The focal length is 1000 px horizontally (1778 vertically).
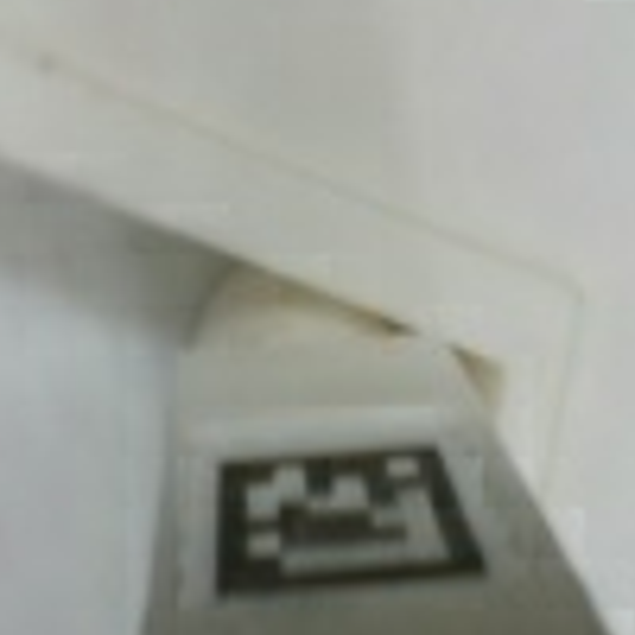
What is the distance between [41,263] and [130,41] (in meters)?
0.036

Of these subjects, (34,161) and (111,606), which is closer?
(34,161)

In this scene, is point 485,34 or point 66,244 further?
point 66,244

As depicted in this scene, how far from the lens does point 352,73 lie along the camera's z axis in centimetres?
11.1

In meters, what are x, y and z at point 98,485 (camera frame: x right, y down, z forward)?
(-0.031, 0.014, 0.143)

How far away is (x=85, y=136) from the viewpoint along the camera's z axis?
11.0 cm

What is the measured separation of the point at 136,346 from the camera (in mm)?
140

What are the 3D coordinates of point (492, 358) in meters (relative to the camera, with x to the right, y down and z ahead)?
(0.020, 0.003, 0.118)

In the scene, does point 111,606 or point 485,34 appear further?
point 111,606

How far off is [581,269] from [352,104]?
0.029 meters

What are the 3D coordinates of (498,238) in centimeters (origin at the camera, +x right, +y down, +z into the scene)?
(2.1, -0.5, 11.5)

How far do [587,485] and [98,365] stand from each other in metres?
0.066

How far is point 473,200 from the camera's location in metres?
0.114

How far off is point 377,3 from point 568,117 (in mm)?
23

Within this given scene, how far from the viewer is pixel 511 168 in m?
0.114

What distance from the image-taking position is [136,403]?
0.141 metres

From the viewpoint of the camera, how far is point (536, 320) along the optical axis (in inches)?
4.62

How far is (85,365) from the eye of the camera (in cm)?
14.0

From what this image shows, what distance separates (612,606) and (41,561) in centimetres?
7.9

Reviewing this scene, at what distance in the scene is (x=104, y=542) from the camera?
0.144m
